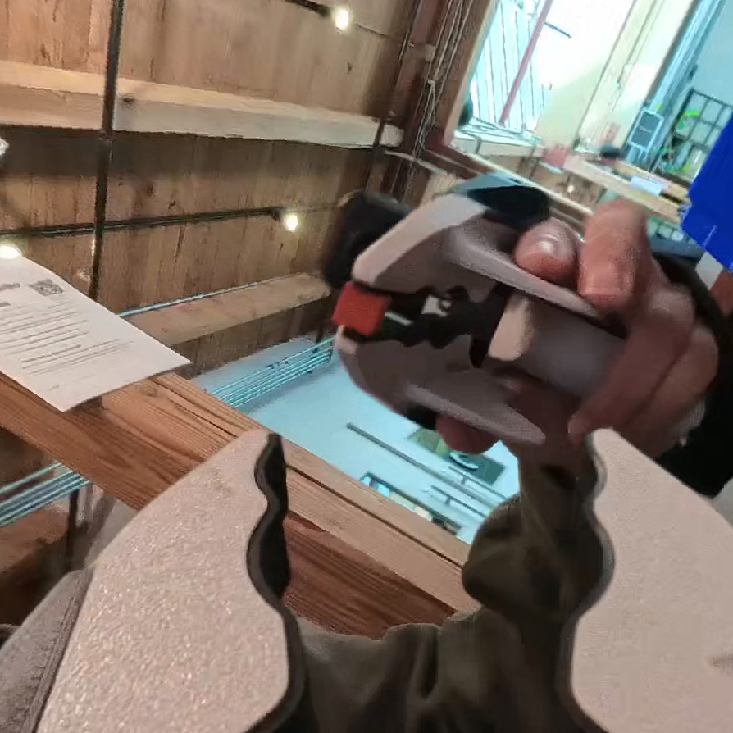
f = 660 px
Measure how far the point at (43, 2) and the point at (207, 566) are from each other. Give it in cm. 349.8 centimetres.
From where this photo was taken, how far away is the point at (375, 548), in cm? 95.6 centimetres.
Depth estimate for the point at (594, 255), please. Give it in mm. 187 millimetres.
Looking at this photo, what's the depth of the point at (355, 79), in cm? 517.2 centimetres.
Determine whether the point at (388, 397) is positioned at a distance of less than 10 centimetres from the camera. No.
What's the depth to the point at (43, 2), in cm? 304.8 centimetres.
